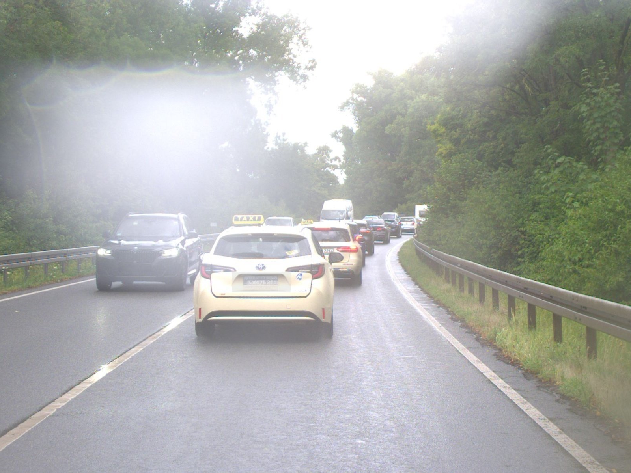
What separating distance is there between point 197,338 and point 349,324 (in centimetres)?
370

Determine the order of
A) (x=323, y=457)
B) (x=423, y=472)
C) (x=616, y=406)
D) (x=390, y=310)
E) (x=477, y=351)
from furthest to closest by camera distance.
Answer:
(x=390, y=310) → (x=477, y=351) → (x=616, y=406) → (x=323, y=457) → (x=423, y=472)

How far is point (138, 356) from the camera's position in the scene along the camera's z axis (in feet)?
50.0

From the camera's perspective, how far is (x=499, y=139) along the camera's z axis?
194ft

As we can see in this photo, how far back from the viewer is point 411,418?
10433 millimetres

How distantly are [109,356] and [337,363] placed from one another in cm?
259

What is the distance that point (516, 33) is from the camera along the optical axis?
3042 cm

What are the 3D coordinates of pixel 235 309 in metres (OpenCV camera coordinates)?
(-0.95, 0.86, 16.10)

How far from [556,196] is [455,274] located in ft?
15.6

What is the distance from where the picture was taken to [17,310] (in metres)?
22.5

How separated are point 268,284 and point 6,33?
2247cm

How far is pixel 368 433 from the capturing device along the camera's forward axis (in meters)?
9.71

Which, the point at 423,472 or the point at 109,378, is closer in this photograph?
the point at 423,472

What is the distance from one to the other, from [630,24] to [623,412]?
27.7 m

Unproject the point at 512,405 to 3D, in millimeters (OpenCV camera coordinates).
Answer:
(1621, 1380, 11095)

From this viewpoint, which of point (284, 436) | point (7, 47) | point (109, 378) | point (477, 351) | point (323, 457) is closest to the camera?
point (323, 457)

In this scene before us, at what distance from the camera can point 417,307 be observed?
2372cm

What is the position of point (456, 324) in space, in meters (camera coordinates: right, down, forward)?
(2.06, 1.29, 19.88)

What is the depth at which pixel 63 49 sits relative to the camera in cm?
3853

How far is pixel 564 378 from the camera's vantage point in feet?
40.6

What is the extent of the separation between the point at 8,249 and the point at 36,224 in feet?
28.2

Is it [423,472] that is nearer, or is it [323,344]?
[423,472]

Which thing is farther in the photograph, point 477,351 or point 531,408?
point 477,351
